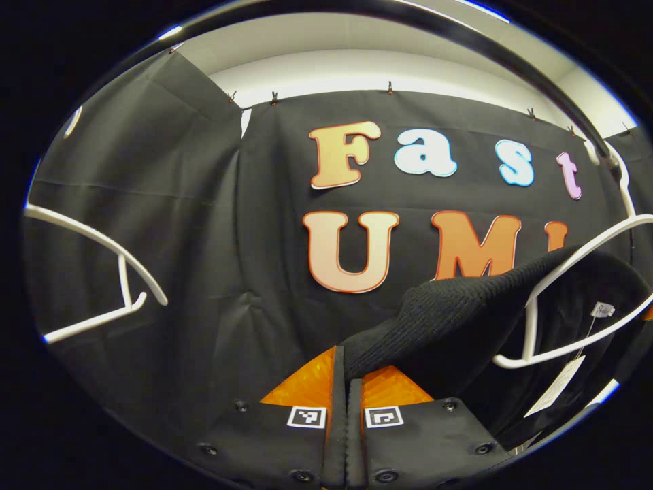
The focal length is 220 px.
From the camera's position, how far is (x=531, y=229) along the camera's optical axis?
0.544 meters

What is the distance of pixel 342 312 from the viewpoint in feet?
2.488

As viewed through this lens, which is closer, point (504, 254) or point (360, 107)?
point (504, 254)

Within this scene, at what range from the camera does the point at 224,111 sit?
0.779 meters

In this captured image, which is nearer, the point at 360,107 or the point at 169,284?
the point at 169,284

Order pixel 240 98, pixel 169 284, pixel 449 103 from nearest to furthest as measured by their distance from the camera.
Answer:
pixel 169 284, pixel 449 103, pixel 240 98

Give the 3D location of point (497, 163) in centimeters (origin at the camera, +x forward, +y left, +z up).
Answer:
(60.2, -66.3, 37.2)

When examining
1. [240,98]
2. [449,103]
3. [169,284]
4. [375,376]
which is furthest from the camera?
[240,98]

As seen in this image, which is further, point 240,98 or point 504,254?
point 240,98

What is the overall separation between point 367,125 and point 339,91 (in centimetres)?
33.1

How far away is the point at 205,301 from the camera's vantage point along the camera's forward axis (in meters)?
0.631

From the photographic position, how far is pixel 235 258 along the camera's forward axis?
776mm

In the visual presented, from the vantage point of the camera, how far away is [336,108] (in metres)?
0.798

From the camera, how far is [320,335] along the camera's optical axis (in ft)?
2.548

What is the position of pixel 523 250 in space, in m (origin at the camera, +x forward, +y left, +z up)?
(0.560, -0.724, -0.020)

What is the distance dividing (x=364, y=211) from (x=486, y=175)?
1.675ft

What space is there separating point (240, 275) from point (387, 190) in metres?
0.647

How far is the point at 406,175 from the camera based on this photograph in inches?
27.17

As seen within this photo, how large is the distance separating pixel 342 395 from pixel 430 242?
0.702m

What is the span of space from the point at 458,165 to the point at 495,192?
0.615 ft

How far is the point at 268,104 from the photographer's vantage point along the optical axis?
88.8 centimetres

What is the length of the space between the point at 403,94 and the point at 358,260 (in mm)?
875

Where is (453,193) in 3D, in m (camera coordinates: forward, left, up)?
(0.654, -0.443, 0.209)
